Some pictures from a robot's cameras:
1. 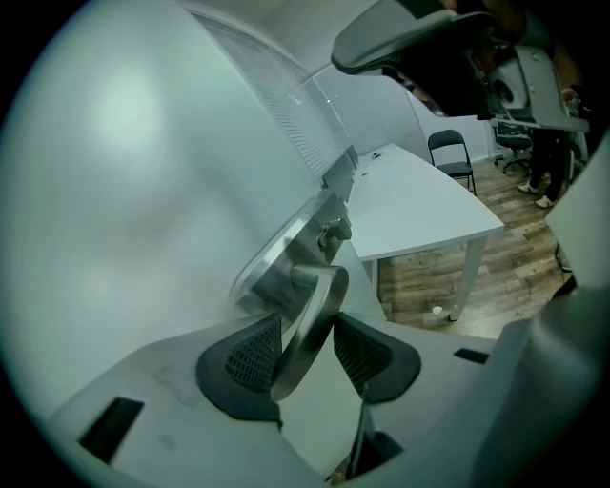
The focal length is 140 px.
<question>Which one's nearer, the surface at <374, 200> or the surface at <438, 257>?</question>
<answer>surface at <374, 200></answer>
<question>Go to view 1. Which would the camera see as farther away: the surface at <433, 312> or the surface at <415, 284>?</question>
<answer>surface at <415, 284></answer>
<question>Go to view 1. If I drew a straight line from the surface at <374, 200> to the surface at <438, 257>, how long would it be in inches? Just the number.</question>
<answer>34.8</answer>
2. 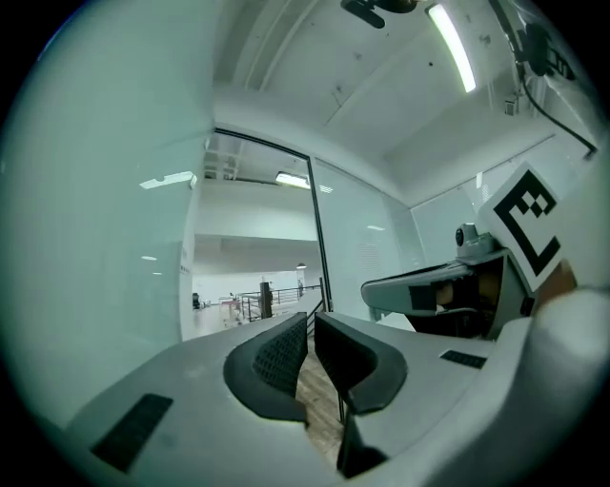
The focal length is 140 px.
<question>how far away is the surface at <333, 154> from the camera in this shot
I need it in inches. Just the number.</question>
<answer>62.5</answer>
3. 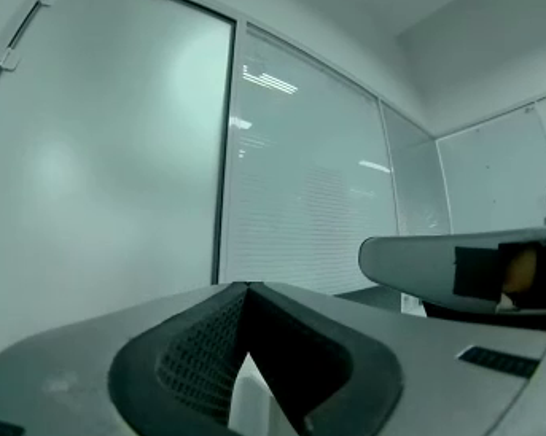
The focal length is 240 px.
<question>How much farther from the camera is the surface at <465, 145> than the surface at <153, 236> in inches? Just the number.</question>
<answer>60.5</answer>
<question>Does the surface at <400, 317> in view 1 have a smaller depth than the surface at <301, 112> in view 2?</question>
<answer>yep</answer>
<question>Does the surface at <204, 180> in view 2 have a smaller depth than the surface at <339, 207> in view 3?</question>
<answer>nope</answer>
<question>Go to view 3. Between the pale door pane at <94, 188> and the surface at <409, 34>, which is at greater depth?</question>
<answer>surface at <409, 34></answer>
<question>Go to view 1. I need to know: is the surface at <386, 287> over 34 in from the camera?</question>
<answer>yep</answer>
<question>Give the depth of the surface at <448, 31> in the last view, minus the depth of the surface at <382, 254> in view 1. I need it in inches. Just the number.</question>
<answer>62.0</answer>
